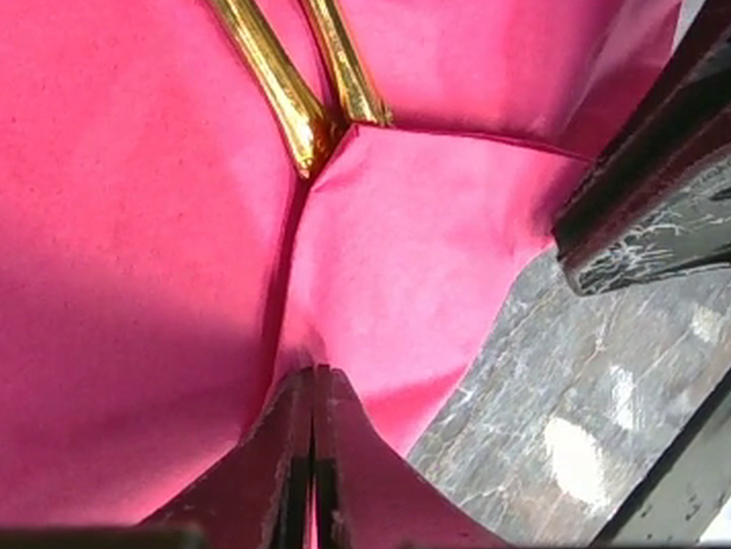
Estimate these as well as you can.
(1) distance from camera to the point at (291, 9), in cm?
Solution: about 11.2 centimetres
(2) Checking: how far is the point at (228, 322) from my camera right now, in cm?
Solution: about 12.7 centimetres
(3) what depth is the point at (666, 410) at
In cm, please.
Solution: about 32.7 centimetres
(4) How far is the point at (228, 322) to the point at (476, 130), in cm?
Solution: about 6.0 centimetres
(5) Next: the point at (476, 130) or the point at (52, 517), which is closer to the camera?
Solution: the point at (52, 517)
